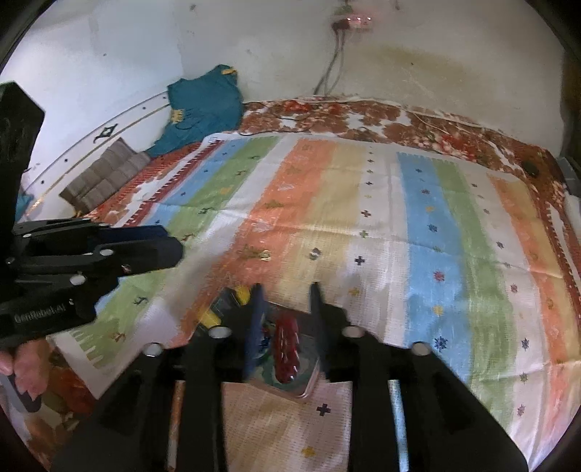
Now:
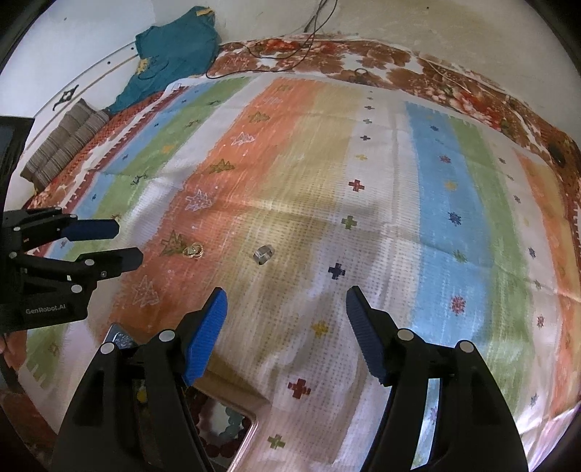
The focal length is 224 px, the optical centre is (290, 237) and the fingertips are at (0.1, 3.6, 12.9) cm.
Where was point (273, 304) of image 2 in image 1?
[324, 281]
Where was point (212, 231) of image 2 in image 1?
[276, 243]
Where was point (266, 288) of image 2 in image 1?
[318, 273]
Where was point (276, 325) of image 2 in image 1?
[328, 293]
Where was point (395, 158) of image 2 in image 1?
[390, 195]
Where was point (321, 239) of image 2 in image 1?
[348, 244]
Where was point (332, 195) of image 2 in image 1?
[351, 220]
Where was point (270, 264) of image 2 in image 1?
[319, 260]
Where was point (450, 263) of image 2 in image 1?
[430, 253]
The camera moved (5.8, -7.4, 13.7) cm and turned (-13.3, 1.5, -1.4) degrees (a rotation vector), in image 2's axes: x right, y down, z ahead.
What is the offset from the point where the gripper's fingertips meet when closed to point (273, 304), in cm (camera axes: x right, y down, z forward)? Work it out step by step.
Match in image 1: (324, 281)
Lens distortion: small
With the camera's turn undone = (324, 281) rotated by (13.3, -1.5, 1.4) degrees = (317, 229)
Parallax in y = 229 - 304 = -75 px
Pixels from centre = 229 - 237 = -8 px
Depth = (focal length * move down - pixels from centre * move ahead) / parallax = (224 * (-7.4) - (-8) * 13.7) / (-75) = (-1657.6 - (-109.6)) / (-75) = -1548 / (-75) = 20.6 cm
Right of the camera: about -1.6 cm
Down from the camera: about 6.4 cm
From the fingertips = (right, down, depth) - fingertips = (-1.6, 6.4, 20.6) - (0.1, 3.6, 12.9) = (-1.7, 2.8, 7.7) cm
Would closing now pinch that exact spot? no
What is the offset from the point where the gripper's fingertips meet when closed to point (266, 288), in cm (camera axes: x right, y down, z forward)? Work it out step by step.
Match in image 1: (318, 273)
Lens distortion: small
With the camera's turn undone = (318, 273) rotated by (13.3, -1.5, 1.4) degrees = (312, 221)
Parallax in y = 221 - 288 = -67 px
Pixels from centre = 221 - 237 = -16 px
Depth = (focal length * move down - pixels from centre * move ahead) / parallax = (224 * (-7.4) - (-16) * 13.7) / (-67) = (-1657.6 - (-219.2)) / (-67) = -1438.4 / (-67) = 21.5 cm
Right of the camera = (x - centre x) * depth / focal length = (266 - 290) * 21.5 / 224 = -2.3 cm
Down from the camera = (y - centre y) * depth / focal length = (288 - 237) * 21.5 / 224 = 4.9 cm
From the fingertips = (right, down, depth) - fingertips = (-2.3, 4.9, 21.5) - (0.1, 3.6, 12.9) = (-2.4, 1.3, 8.6) cm
Would closing now pinch that exact spot? no
